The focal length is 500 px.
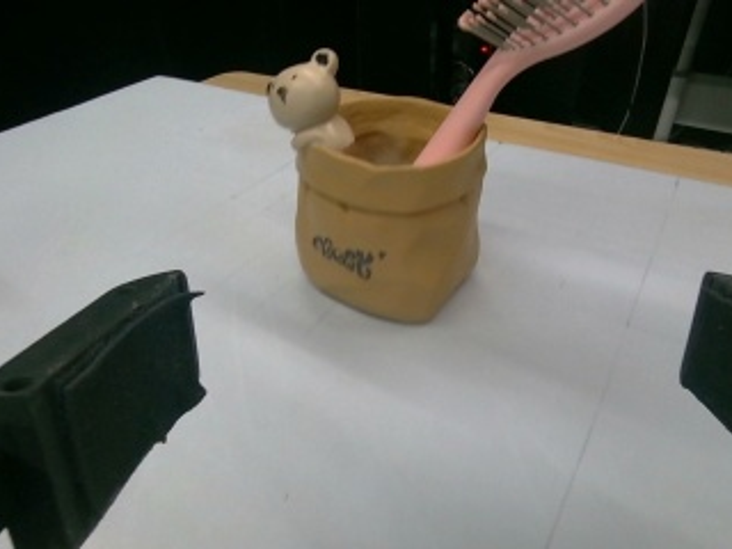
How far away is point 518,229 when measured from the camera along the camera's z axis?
0.269 m

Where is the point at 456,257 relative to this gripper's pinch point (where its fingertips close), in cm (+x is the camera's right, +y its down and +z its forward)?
(2.2, -1.4, 9.6)

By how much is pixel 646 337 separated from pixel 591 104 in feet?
5.269

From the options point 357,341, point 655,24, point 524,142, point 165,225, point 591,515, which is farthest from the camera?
point 655,24

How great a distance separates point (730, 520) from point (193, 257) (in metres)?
0.255

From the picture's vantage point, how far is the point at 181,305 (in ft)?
0.267

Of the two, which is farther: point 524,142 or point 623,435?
point 524,142

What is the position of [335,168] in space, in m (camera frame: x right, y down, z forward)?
(-0.011, -0.039, 0.186)

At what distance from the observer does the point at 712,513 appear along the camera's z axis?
0.143m

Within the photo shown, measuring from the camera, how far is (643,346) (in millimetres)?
196

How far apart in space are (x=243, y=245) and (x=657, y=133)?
1545 millimetres

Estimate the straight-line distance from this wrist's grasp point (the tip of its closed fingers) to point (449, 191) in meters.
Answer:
0.082

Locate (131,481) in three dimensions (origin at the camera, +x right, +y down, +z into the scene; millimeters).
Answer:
(-79, 70, 172)

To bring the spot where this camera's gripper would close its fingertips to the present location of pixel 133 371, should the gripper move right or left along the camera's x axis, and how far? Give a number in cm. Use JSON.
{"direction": "left", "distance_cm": 4.8}

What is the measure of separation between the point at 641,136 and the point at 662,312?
1.531 m

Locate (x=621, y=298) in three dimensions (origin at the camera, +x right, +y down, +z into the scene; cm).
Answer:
(11.6, 1.1, 21.9)

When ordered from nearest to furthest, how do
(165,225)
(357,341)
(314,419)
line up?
1. (314,419)
2. (357,341)
3. (165,225)

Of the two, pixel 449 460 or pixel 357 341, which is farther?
pixel 357 341

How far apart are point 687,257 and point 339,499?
203mm

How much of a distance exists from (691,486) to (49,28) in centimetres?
130.7

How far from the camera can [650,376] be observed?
0.604 ft

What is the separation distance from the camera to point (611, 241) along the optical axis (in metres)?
0.253

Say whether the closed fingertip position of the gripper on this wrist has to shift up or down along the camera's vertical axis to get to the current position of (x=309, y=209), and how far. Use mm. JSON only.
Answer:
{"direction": "up", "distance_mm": 34}

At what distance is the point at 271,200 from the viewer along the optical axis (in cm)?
31.7

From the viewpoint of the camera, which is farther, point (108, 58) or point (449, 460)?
point (108, 58)

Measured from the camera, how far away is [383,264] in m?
0.198

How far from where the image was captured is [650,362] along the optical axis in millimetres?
189
